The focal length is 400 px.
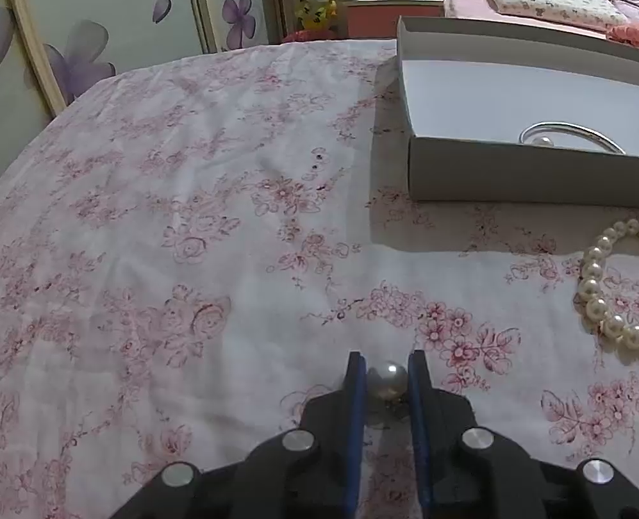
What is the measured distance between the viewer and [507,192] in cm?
16.2

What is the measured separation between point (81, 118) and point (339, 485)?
1.347 feet

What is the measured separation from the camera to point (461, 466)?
69 mm

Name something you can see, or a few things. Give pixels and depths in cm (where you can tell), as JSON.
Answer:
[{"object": "silver bangle", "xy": [572, 129]}, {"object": "flowered cloth", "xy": [184, 248], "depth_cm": 17.8}, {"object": "grey tray", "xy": [581, 174], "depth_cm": 14.4}, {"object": "single pearl bead", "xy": [387, 380], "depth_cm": 11.6}]

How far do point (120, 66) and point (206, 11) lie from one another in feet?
1.649

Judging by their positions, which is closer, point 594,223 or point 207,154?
point 594,223

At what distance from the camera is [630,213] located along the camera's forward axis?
151 millimetres

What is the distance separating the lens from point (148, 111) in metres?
0.299

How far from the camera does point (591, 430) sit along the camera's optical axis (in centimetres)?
9.6

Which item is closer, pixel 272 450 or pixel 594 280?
pixel 272 450

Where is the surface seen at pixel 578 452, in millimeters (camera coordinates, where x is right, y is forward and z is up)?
(79, 93, -62)

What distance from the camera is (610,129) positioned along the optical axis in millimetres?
202

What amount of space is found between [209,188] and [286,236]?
6.3 centimetres

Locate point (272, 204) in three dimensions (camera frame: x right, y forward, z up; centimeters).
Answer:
(-2.3, 18.9, 2.7)

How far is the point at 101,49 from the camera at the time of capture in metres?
0.798

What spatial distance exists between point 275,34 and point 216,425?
7.056 feet

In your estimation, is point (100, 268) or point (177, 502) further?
point (100, 268)

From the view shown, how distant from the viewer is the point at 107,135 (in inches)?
11.24
